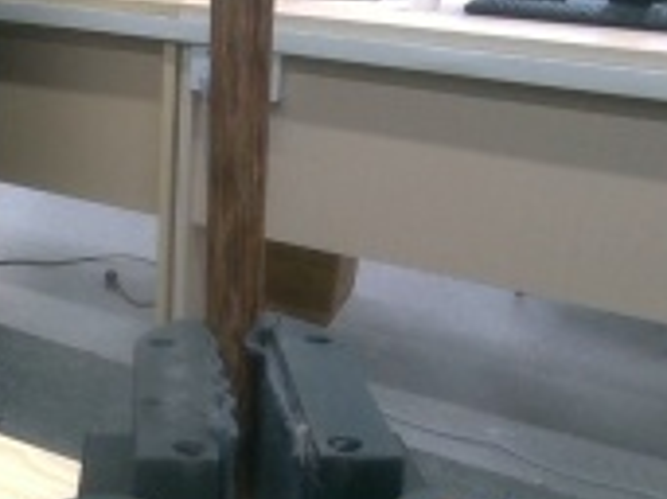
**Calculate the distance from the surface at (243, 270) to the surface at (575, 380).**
2.01 metres.

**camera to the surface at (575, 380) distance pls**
1.99 metres.

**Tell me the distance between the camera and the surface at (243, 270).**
0.08 metres.

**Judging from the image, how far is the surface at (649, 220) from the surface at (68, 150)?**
1.09 metres.

